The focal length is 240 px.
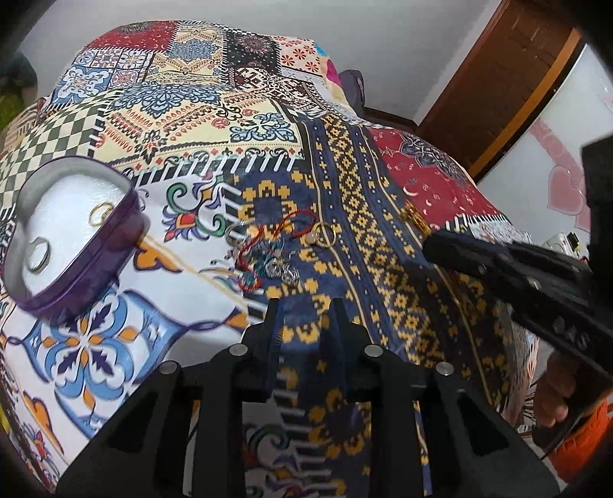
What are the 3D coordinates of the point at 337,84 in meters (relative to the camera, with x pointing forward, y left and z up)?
(0.576, -0.089, 0.484)

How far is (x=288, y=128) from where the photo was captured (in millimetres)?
172

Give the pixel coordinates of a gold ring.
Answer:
(100,212)

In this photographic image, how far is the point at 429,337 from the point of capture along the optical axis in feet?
0.452

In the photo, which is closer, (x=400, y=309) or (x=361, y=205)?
(x=400, y=309)

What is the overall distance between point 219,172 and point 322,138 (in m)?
0.096

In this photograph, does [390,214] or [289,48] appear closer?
[390,214]

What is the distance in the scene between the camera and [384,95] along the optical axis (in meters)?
1.536

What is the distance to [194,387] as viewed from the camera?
0.198 feet

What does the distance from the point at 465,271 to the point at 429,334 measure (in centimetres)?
5.8

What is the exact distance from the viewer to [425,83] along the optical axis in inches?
56.90

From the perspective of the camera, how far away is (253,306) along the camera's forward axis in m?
0.121

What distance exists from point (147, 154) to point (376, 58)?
1742 millimetres

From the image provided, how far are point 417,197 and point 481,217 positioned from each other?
79 mm

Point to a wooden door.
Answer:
(509, 72)

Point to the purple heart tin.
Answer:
[95, 245]

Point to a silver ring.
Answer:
(38, 254)

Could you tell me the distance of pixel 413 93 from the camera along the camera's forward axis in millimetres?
1538

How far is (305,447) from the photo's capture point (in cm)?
8.5

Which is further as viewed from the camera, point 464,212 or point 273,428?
point 464,212

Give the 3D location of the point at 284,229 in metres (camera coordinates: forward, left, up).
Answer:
(0.161, 0.016, 0.012)
